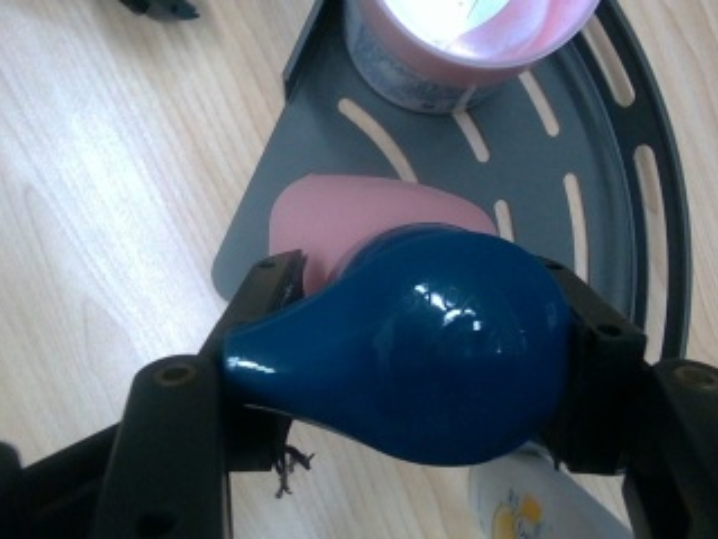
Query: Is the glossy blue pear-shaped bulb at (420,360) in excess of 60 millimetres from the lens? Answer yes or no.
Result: yes
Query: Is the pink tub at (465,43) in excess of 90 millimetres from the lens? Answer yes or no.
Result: yes
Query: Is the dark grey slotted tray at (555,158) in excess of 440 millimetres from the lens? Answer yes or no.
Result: no
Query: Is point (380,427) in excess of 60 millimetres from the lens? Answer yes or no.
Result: yes
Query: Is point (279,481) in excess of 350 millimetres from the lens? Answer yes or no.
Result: no
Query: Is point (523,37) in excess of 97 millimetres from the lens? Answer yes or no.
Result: yes
